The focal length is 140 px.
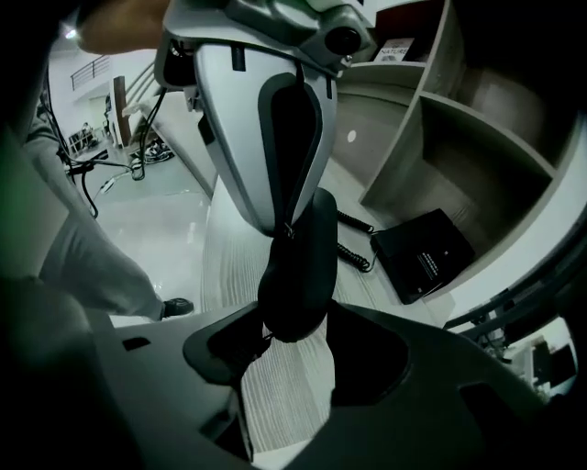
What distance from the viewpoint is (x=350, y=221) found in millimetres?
246

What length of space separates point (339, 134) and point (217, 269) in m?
0.687

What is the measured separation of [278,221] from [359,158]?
53.1 cm

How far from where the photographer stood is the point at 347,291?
6.51 inches

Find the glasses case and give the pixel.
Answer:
(298, 266)

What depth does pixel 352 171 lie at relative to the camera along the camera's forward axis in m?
0.495

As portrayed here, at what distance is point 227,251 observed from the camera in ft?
0.535

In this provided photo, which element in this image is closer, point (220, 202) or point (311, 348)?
point (311, 348)

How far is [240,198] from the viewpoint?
6.1 centimetres

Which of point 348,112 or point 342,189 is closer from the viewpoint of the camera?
point 342,189

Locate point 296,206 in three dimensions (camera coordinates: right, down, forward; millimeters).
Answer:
(1, -17, 84)

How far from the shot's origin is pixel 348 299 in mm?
158

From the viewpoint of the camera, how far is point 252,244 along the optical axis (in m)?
0.178

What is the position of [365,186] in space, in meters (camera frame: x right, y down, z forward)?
(0.232, -0.157, 0.416)

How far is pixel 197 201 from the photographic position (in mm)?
897

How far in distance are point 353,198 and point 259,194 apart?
12.92 inches

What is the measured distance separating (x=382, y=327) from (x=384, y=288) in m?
0.168

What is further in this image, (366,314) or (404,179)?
(404,179)
